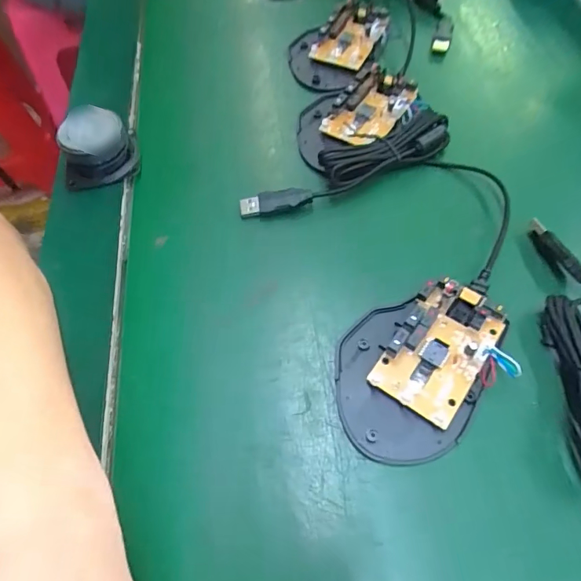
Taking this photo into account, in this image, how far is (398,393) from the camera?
8.98 inches

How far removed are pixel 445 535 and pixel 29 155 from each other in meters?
1.27

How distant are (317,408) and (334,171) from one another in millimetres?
152

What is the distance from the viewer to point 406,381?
0.23m

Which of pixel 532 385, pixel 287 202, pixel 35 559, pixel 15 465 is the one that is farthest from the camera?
pixel 287 202

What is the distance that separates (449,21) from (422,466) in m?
0.36

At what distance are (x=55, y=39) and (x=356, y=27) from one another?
0.83 m

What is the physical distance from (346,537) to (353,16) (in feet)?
1.27

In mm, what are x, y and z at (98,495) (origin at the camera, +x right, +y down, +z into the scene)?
(-67, 72, 163)

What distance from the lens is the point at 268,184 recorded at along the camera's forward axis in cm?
30.1

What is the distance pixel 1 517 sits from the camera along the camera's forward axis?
0.14 m

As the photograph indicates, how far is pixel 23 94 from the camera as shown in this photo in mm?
1133

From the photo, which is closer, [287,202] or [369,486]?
[369,486]

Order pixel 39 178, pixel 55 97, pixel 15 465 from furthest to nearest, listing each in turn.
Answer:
pixel 39 178
pixel 55 97
pixel 15 465

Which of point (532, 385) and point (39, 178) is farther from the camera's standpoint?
point (39, 178)

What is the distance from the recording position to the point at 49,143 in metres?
1.15

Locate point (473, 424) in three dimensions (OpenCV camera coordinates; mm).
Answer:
(89, 65, 224)

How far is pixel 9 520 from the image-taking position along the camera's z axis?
5.49 inches

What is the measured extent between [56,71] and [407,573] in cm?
112.5

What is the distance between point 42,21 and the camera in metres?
0.92

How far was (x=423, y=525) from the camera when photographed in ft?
0.68

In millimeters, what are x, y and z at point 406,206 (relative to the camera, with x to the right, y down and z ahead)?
(82, -60, 330)

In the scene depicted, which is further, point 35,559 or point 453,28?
point 453,28
